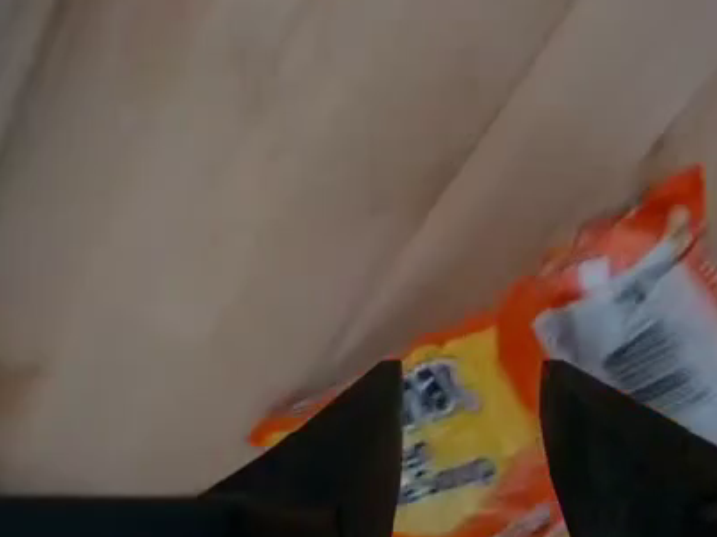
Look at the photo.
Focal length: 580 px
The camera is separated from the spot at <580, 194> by 19.0 cm.
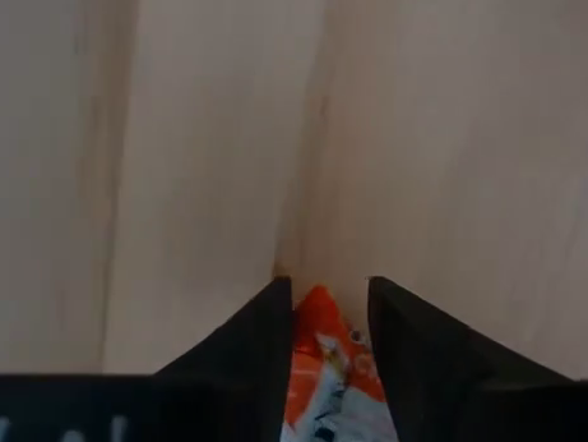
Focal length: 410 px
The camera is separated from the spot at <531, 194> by 13.8 cm.
